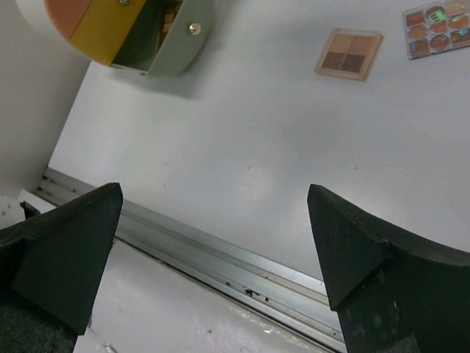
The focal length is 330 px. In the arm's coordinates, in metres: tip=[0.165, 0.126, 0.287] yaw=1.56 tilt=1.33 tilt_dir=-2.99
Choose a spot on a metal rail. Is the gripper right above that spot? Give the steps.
Metal rail: at (282, 294)
Going straight down, the gripper lands at: (361, 249)
Offset right in the image ≈ -0.102 m
Offset up in the image ≈ -0.046 m
Image right, in the arm's axes = (cos(yaw), sin(yaw)) = (cos(1.56), sin(1.56)) = (0.011, 1.000)
Image up, in the arm's axes = (-sin(yaw), cos(yaw)) = (-1.000, 0.011)
Move = offset right · image right + offset up · image up = -0.102 · (0.011, 1.000) + (-0.046) · (-1.000, 0.011) = (0.045, -0.103) m
Target = tip + move = (0.165, 0.126) + (0.045, -0.103) = (0.210, 0.023) m
Distance to move = √(0.045² + (-0.103)²) = 0.112 m
Lined up (within 0.02 m)? 0.112 ≥ 0.02, so no
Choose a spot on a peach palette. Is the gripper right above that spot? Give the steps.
Peach palette: at (440, 27)
Going straight down, the gripper lands at: (361, 249)
Offset right in the image ≈ 0.128 m
Offset up in the image ≈ 0.243 m
Image right, in the arm's axes = (cos(yaw), sin(yaw)) = (cos(1.56), sin(1.56)) = (0.011, 1.000)
Image up, in the arm's axes = (-sin(yaw), cos(yaw)) = (-1.000, 0.011)
Move = offset right · image right + offset up · image up = 0.128 · (0.011, 1.000) + 0.243 · (-1.000, 0.011) = (-0.242, 0.131) m
Target = tip + move = (0.165, 0.126) + (-0.242, 0.131) = (-0.077, 0.257) m
Distance to move = √((-0.242)² + 0.131²) = 0.275 m
Lined up (within 0.02 m)? 0.275 ≥ 0.02, so no
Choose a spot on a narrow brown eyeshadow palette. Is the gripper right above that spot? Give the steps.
Narrow brown eyeshadow palette: at (349, 52)
Going straight down, the gripper lands at: (361, 249)
Offset right in the image ≈ 0.024 m (as if seen from straight overhead; perspective puts the point's pixel left of the landing spot)
Offset up in the image ≈ 0.251 m
Image right, in the arm's axes = (cos(yaw), sin(yaw)) = (cos(1.56), sin(1.56)) = (0.011, 1.000)
Image up, in the arm's axes = (-sin(yaw), cos(yaw)) = (-1.000, 0.011)
Move = offset right · image right + offset up · image up = 0.024 · (0.011, 1.000) + 0.251 · (-1.000, 0.011) = (-0.251, 0.027) m
Target = tip + move = (0.165, 0.126) + (-0.251, 0.027) = (-0.086, 0.153) m
Distance to move = √((-0.251)² + 0.027²) = 0.252 m
Lined up (within 0.02 m)? 0.252 ≥ 0.02, so no
